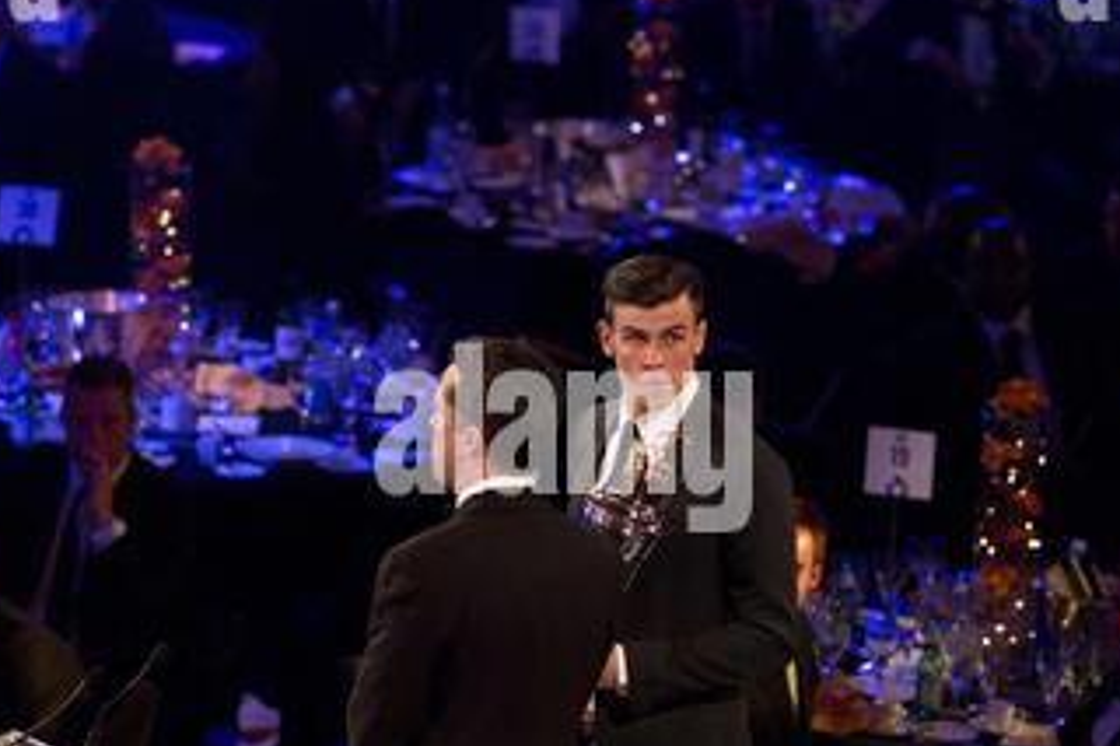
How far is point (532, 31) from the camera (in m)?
17.052
